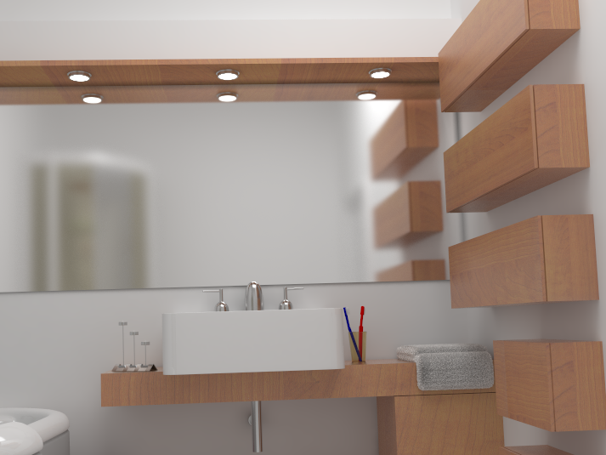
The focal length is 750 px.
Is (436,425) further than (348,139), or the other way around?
(348,139)

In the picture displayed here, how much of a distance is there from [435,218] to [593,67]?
1.25 meters

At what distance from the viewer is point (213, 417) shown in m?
3.14

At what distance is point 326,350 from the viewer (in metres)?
2.68

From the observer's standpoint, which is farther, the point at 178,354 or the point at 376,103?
the point at 376,103

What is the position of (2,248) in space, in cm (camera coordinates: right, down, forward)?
(-127, 9, 313)

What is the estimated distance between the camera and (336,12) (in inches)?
135

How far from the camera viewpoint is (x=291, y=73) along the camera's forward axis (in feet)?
10.6

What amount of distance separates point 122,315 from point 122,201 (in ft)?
1.60

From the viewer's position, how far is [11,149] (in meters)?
3.19

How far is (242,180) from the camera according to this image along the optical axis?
3.28 m

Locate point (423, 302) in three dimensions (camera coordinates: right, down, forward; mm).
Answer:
(525, 327, 3300)

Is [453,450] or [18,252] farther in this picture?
[18,252]

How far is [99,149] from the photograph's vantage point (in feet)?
10.6

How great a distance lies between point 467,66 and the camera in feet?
9.10

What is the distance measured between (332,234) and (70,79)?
50.4 inches

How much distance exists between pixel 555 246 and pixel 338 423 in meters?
1.40

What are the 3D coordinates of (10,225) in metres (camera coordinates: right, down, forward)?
(-1.24, -0.01, 3.15)

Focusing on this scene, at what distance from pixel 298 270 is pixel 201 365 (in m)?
0.77

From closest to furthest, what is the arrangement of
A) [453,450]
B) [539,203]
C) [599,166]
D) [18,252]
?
[599,166] → [539,203] → [453,450] → [18,252]

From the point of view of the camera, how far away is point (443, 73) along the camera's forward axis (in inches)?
120

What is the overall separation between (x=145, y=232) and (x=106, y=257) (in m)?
0.20

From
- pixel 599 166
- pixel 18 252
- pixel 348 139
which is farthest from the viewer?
pixel 348 139
